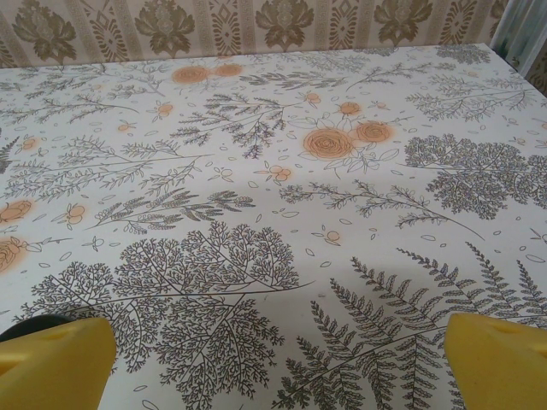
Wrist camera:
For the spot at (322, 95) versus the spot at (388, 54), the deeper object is the spot at (388, 54).
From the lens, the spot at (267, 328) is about 17 cm away.
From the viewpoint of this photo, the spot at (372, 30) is 41 cm away.
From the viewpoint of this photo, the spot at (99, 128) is 30 cm away.
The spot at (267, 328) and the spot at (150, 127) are 21 cm apart.
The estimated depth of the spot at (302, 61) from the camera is 37 cm.
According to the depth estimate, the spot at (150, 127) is 29 cm from the camera.
